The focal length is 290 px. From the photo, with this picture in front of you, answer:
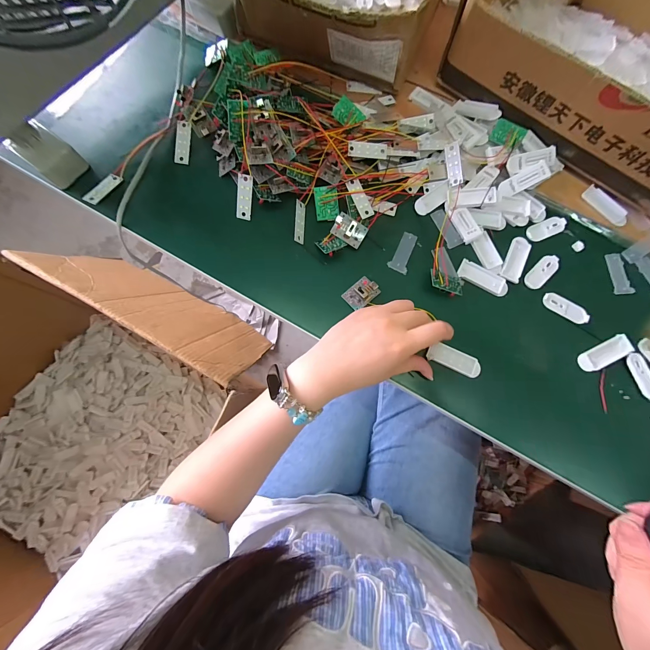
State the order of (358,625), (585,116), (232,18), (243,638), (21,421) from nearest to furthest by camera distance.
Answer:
(243,638), (358,625), (585,116), (232,18), (21,421)

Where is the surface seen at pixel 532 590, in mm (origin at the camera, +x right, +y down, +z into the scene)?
(450, 577, 633)

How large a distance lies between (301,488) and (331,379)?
241mm

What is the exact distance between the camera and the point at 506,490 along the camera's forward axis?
0.91m

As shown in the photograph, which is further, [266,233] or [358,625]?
[266,233]

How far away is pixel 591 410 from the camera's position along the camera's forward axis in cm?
31.1

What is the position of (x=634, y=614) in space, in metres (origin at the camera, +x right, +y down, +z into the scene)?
(0.194, 0.182, 0.183)

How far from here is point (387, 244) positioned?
0.33 metres

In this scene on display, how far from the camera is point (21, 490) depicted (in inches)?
27.13

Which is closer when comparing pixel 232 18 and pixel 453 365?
pixel 453 365

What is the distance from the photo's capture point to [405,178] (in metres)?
0.34

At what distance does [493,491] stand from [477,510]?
0.08m

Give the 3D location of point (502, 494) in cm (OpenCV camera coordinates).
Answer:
(55.4, 52.7, 90.8)

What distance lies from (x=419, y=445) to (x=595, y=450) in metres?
0.19

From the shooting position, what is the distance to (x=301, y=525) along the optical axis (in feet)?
0.99

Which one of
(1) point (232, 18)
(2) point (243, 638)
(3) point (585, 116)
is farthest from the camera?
(1) point (232, 18)

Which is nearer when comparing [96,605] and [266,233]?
[96,605]

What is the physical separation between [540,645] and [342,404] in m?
0.59

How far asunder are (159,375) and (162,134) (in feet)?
2.35

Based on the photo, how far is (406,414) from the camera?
0.43 m

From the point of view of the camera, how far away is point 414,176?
341 millimetres

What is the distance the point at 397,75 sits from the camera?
13.57 inches

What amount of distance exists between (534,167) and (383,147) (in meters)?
0.17
